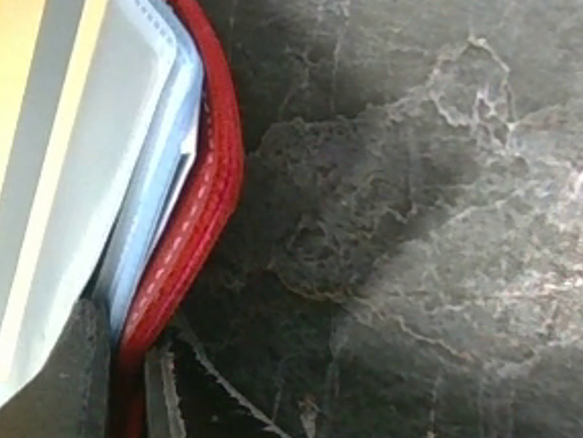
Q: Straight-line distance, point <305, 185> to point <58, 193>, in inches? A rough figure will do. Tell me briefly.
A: Point <305, 185> and point <58, 193> are 2 inches apart.
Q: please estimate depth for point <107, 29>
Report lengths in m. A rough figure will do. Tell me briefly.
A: Point <107, 29> sits 0.14 metres from the camera.
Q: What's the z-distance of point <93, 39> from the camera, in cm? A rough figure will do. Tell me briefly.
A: Seen from the camera, point <93, 39> lies at a depth of 14 centimetres.
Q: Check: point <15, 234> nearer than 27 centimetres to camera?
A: Yes
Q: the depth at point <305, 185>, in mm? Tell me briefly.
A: Measured from the camera, point <305, 185> is 133 millimetres away.
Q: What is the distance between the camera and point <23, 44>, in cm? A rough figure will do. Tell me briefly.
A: The z-distance from the camera to point <23, 44> is 16 centimetres.
